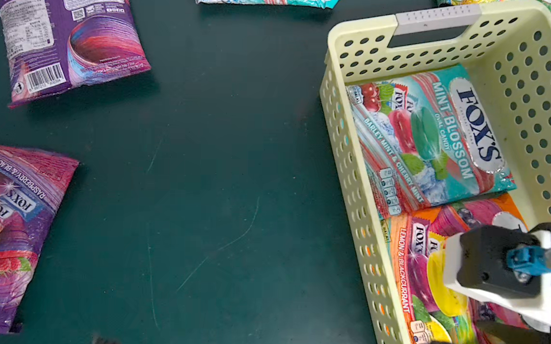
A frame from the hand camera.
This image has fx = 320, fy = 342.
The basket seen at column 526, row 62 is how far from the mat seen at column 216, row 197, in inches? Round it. 13 inches
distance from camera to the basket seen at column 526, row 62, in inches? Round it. 13 inches
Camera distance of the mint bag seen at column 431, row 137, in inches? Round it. 13 inches
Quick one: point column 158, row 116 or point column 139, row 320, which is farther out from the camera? Point column 158, row 116
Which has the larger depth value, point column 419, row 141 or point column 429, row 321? Point column 419, row 141
